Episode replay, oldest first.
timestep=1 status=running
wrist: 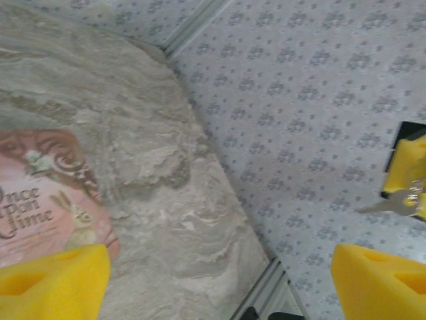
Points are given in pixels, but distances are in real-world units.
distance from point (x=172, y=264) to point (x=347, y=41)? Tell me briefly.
Just about 623 millimetres.
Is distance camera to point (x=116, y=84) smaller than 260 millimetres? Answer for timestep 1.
No
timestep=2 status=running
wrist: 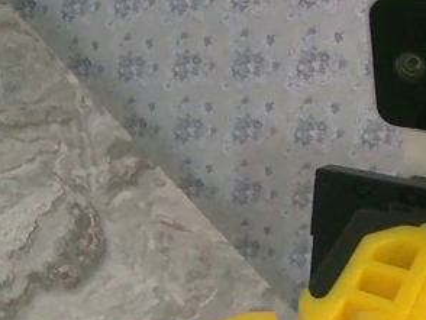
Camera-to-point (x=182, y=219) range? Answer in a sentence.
It's 720 millimetres away.
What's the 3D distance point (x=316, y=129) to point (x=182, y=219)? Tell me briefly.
About 200 millimetres, straight-line.
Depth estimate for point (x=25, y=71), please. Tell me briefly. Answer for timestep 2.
Maybe 720 millimetres.
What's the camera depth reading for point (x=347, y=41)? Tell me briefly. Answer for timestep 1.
Around 607 millimetres.
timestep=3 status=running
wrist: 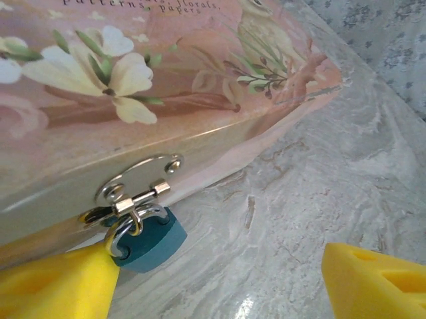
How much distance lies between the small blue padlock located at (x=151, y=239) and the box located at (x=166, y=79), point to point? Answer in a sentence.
It comes to 52 millimetres.
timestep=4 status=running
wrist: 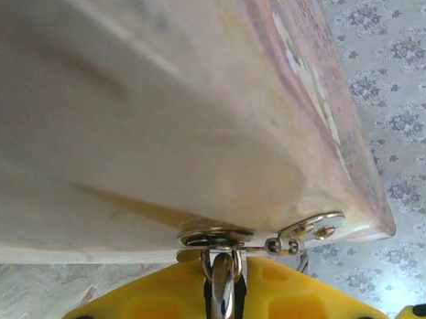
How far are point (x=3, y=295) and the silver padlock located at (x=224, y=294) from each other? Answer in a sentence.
My estimate is 132 millimetres.
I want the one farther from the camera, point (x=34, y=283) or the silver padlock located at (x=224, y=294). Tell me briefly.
Farther: point (x=34, y=283)
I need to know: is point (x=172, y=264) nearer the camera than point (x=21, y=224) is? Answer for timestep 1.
No
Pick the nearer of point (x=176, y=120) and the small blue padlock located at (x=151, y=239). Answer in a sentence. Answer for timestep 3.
Point (x=176, y=120) sits closer.
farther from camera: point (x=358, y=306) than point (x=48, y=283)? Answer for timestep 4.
No
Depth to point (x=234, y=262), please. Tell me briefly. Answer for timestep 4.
Approximately 76 millimetres.
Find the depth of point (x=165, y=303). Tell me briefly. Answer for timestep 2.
Around 623 millimetres.
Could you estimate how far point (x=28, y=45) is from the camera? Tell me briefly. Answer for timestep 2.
About 753 millimetres.
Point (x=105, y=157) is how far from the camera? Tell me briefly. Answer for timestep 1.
About 471 millimetres from the camera.
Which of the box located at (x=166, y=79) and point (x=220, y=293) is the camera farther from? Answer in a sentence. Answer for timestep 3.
Point (x=220, y=293) sits farther back.
